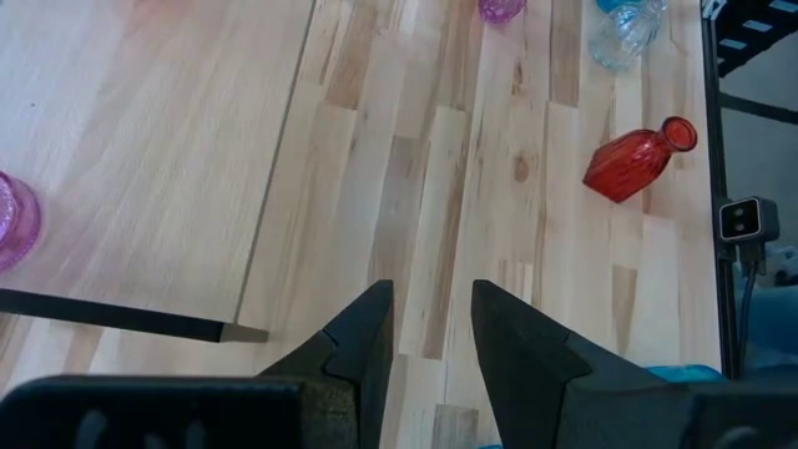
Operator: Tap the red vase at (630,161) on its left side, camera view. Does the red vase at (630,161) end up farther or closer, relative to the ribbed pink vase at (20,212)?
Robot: farther
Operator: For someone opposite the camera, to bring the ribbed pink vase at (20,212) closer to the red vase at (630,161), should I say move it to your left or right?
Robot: left
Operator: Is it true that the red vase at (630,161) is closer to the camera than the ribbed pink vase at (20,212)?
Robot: no
